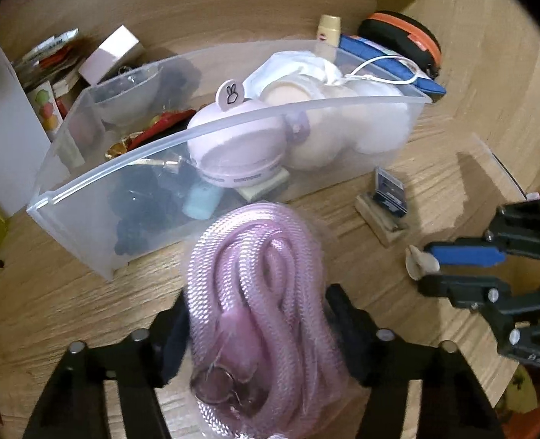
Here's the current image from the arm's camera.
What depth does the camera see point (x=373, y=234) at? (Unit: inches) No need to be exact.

Looks like 6 in.

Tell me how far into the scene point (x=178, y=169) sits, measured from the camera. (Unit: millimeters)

It's roughly 96 mm from the lens.

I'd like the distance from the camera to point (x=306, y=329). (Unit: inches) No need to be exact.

It's 4 in away.

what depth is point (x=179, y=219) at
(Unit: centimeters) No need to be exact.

The depth is 12 cm.

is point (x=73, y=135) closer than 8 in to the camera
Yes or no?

yes

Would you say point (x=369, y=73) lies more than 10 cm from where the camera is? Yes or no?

yes

